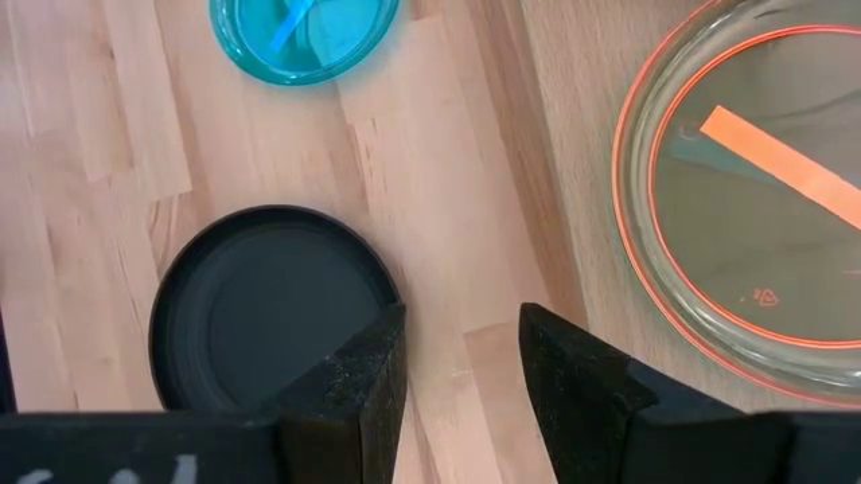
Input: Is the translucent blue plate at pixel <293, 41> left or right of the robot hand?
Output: left
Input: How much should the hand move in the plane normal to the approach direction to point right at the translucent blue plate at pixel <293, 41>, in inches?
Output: left: 4.6 inches; up: 3.5 inches
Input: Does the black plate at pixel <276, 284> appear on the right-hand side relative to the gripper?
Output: no
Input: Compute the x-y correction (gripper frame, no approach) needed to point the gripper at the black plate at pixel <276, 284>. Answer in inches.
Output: left: 5.0 inches; down: 3.5 inches
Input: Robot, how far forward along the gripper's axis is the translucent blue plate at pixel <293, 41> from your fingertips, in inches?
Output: 11.3 inches
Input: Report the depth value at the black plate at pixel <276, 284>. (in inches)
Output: 13.2 inches
